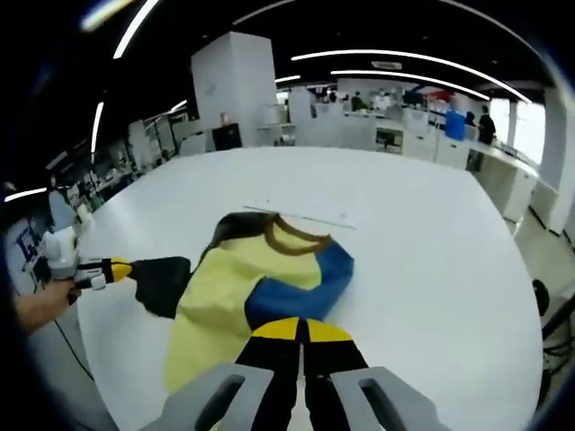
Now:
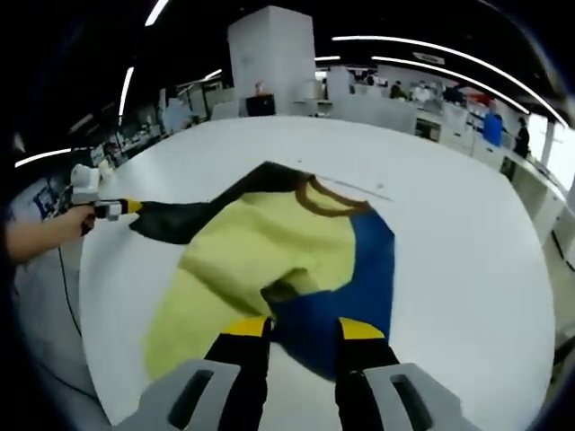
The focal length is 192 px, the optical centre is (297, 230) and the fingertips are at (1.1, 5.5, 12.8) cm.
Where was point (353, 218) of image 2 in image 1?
[317, 253]
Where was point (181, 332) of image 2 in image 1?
[192, 370]
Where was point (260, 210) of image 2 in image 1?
[236, 255]
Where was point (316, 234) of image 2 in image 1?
[287, 271]
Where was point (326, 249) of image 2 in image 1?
[296, 283]
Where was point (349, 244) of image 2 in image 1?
[316, 277]
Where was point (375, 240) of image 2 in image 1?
[338, 270]
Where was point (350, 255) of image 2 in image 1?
[317, 285]
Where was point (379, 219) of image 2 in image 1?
[341, 250]
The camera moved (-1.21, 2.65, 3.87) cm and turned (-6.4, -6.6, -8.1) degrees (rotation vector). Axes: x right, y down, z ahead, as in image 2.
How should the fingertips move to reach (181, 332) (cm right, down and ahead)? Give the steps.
Same point in image 1: (192, 370)
Lens distortion: too large to triangulate
Depth ~ 14.9 cm
Right of the camera ~ -11.9 cm
Down from the camera ~ 10.5 cm
From the fingertips = (right, down, depth) - fingertips = (-11.9, 10.5, 14.9) - (1.1, 5.5, 12.8) = (-13.0, 5.0, 2.1) cm
Between the fingers? no
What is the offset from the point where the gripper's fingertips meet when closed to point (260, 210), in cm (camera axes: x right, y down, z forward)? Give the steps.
Same point in image 1: (236, 255)
Lens distortion: too large to triangulate
Depth ~ 26.2 cm
Right of the camera = (x - centre x) * depth / focal length = (260 - 297) * 26.2 / 192 = -5.0 cm
Down from the camera = (y - centre y) * depth / focal length = (210 - 230) * 26.2 / 192 = -2.7 cm
From the fingertips = (right, down, depth) - fingertips = (-5.0, -2.7, 26.2) - (1.1, 5.5, 12.8) = (-6.1, -8.2, 13.4) cm
Between the fingers? no
